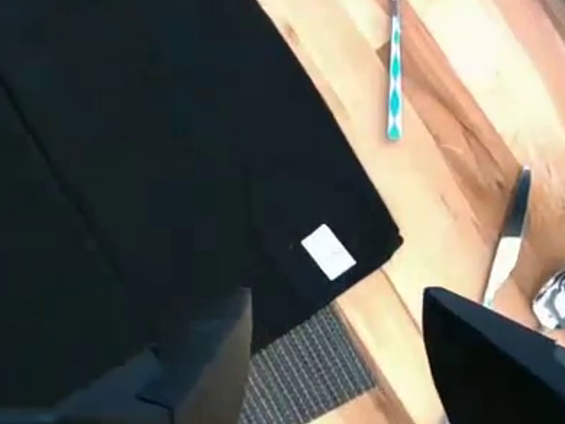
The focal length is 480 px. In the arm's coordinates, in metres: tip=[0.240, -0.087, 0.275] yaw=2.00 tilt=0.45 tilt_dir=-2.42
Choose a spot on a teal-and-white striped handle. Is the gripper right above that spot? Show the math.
Teal-and-white striped handle: at (394, 73)
Going straight down, the gripper lands at: (367, 279)
Error right in the image: about 0.022 m
Error up in the image: about 0.169 m
Image right, in the arm's axes = (cos(yaw), sin(yaw)) = (cos(2.00), sin(2.00)) = (-0.416, 0.909)
Image up, in the arm's axes = (-sin(yaw), cos(yaw)) = (-0.909, -0.416)
Move = error right * image right + error up * image up = 0.022 * (-0.416, 0.909) + 0.169 * (-0.909, -0.416) = (-0.163, -0.050) m
New position = tip + move = (0.240, -0.087) + (-0.163, -0.050) = (0.077, -0.137) m
Distance to move = sqrt((-0.163)^2 + (-0.050)^2) = 0.170 m
Lined up (within 0.02 m)? 0.170 >= 0.02, so no
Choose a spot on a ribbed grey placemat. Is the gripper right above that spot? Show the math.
Ribbed grey placemat: at (307, 372)
Going straight down, the gripper lands at: (367, 279)
Error right in the image: about -0.049 m
Error up in the image: about -0.076 m
Image right, in the arm's axes = (cos(yaw), sin(yaw)) = (cos(2.00), sin(2.00)) = (-0.416, 0.909)
Image up, in the arm's axes = (-sin(yaw), cos(yaw)) = (-0.909, -0.416)
Move = error right * image right + error up * image up = -0.049 * (-0.416, 0.909) + (-0.076) * (-0.909, -0.416) = (0.089, -0.013) m
New position = tip + move = (0.240, -0.087) + (0.089, -0.013) = (0.329, -0.100) m
Distance to move = sqrt(0.089^2 + (-0.013)^2) = 0.090 m
Lined up (within 0.02 m)? 0.090 >= 0.02, so no
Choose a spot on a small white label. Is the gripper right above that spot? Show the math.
Small white label: at (328, 252)
Going straight down, the gripper lands at: (367, 279)
Error right in the image: about -0.033 m
Error up in the image: about 0.023 m
Image right, in the arm's axes = (cos(yaw), sin(yaw)) = (cos(2.00), sin(2.00)) = (-0.416, 0.909)
Image up, in the arm's axes = (-sin(yaw), cos(yaw)) = (-0.909, -0.416)
Move = error right * image right + error up * image up = -0.033 * (-0.416, 0.909) + 0.023 * (-0.909, -0.416) = (-0.007, -0.040) m
New position = tip + move = (0.240, -0.087) + (-0.007, -0.040) = (0.233, -0.127) m
Distance to move = sqrt((-0.007)^2 + (-0.040)^2) = 0.041 m
Lined up (within 0.02 m)? 0.041 >= 0.02, so no
